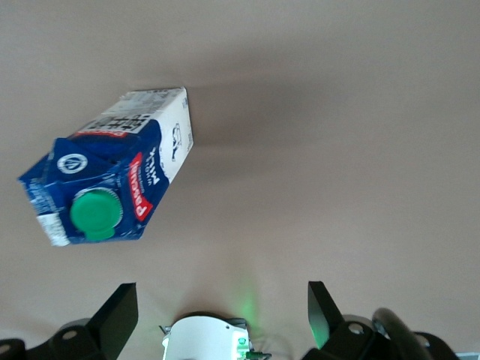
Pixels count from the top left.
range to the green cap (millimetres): 204
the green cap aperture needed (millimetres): 34
